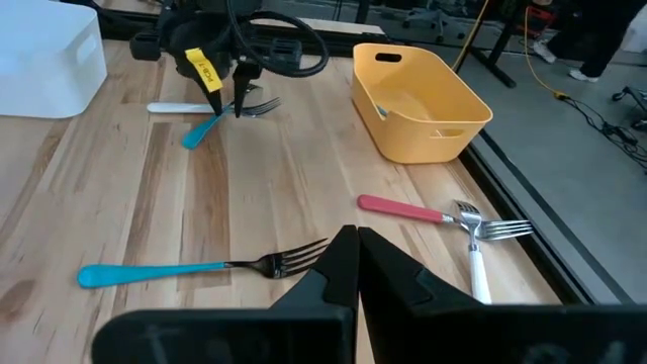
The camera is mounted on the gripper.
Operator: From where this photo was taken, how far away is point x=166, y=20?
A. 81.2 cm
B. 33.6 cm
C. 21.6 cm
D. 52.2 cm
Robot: B
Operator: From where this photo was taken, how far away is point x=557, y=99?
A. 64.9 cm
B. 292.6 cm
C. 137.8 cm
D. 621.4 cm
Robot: B
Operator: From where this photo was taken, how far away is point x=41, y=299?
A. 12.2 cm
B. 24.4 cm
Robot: B
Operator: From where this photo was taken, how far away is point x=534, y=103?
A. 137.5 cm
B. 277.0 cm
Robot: B
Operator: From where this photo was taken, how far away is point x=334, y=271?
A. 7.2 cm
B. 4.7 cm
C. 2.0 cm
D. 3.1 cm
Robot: A
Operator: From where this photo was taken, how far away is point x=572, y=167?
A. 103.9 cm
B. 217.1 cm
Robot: B
